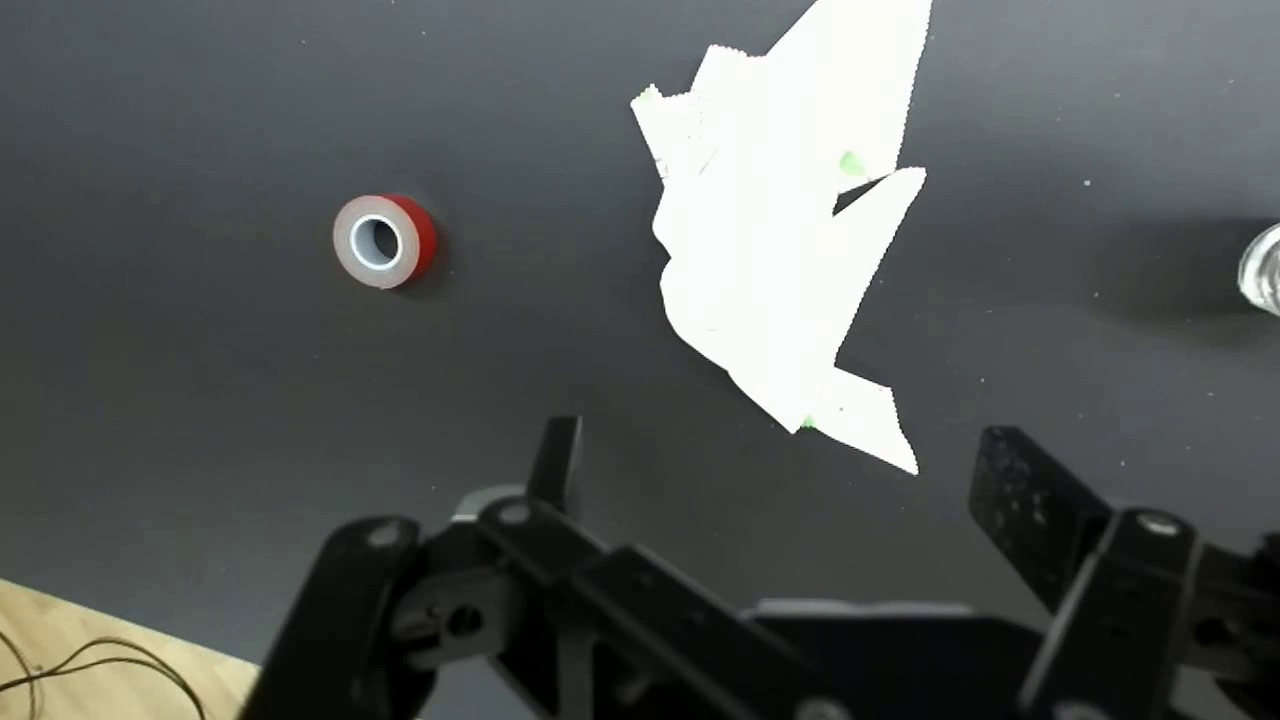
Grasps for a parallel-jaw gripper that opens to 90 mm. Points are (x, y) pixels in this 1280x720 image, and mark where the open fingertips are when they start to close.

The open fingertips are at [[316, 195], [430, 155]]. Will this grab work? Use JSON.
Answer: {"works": false, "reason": "slips"}

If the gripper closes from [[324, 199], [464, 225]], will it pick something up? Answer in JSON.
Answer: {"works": true}

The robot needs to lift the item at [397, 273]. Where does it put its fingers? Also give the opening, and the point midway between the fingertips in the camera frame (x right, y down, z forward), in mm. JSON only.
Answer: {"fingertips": [[369, 176], [416, 296]], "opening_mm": 73, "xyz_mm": [-147, -74, 429]}

